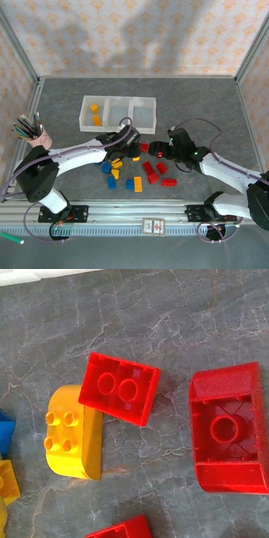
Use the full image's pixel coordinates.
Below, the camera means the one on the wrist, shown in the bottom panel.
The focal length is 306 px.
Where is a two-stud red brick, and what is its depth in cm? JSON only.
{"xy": [117, 388], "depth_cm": 17.2}
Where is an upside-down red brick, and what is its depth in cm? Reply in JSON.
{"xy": [230, 430], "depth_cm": 14.2}
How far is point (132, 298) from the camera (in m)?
0.199
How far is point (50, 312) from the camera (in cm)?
23.8
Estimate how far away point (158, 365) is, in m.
0.185
